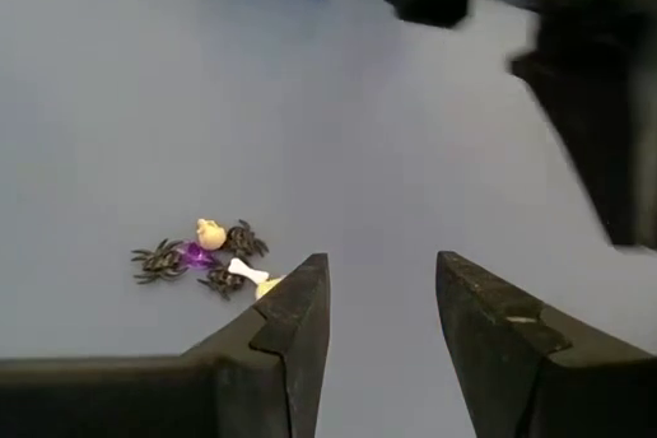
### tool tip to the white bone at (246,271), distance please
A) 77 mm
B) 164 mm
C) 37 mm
B) 164 mm

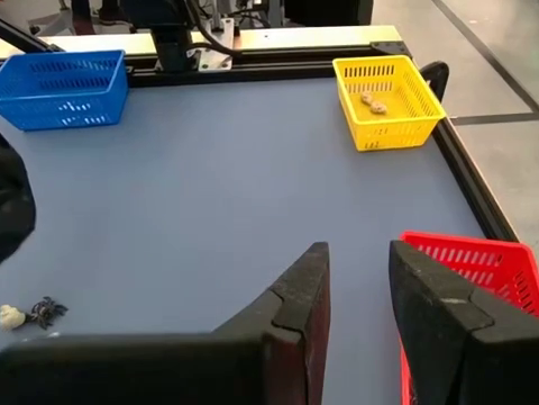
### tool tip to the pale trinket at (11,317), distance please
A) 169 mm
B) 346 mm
B) 346 mm

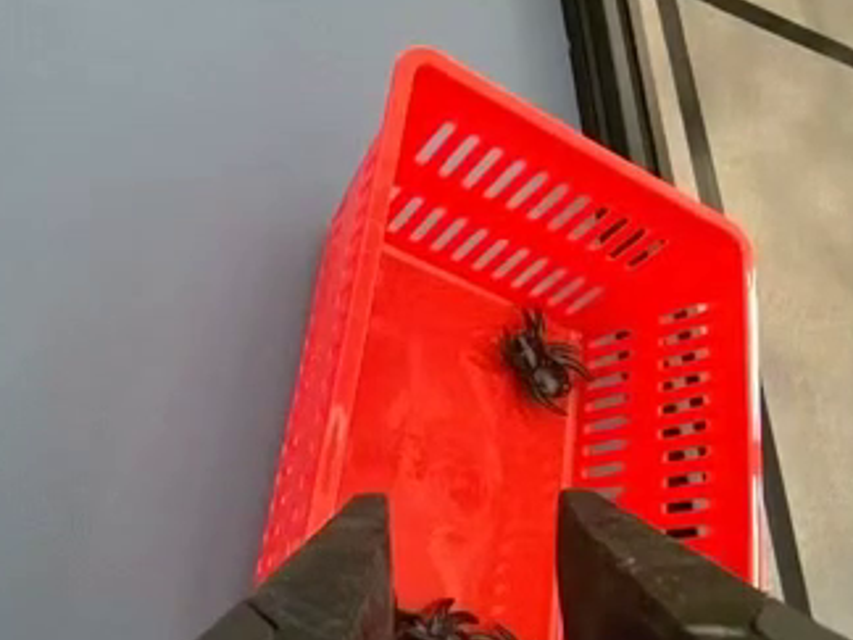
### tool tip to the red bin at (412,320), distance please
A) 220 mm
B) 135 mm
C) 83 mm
B) 135 mm

